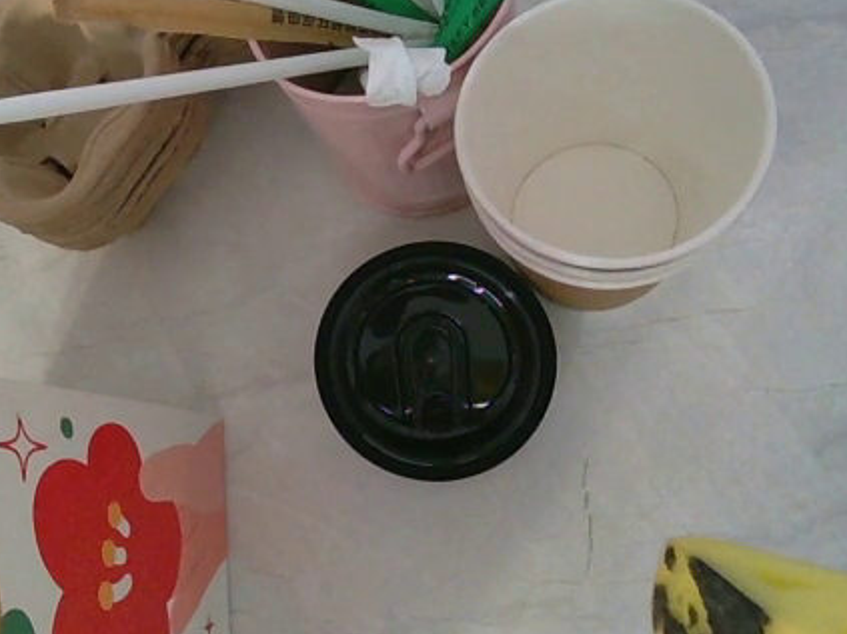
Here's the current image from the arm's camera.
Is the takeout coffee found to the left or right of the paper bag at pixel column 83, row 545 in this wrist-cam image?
right

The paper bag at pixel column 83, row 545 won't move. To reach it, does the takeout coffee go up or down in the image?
down

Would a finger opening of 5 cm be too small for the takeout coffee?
yes

